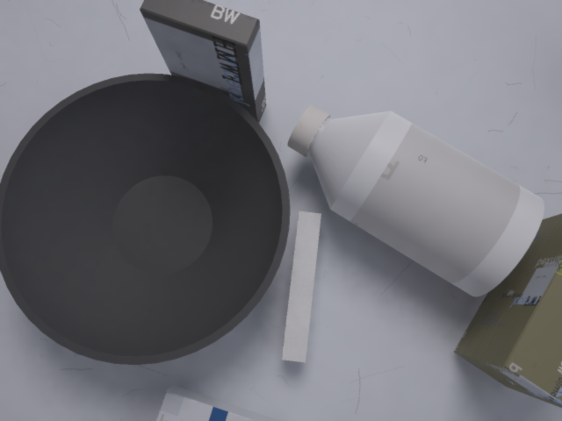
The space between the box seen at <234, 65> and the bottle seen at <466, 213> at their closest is 3 centimetres.
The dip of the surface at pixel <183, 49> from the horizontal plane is 90°.
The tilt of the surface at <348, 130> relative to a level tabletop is 39°.
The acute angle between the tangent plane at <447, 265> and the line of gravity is 25°.
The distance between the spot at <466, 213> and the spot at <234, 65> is 15 centimetres.
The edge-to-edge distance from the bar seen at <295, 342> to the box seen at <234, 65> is 7 centimetres.
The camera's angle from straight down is 11°.
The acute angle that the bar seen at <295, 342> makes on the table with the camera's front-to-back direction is 7°.
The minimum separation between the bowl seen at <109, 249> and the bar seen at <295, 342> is 2 centimetres.
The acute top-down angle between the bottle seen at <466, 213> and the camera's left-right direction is 32°.
